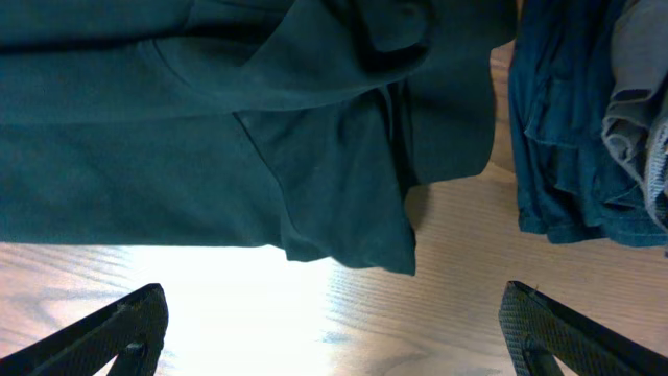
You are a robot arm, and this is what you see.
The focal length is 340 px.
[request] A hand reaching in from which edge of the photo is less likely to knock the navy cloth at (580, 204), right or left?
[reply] left
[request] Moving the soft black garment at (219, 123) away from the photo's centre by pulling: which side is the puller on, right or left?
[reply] left
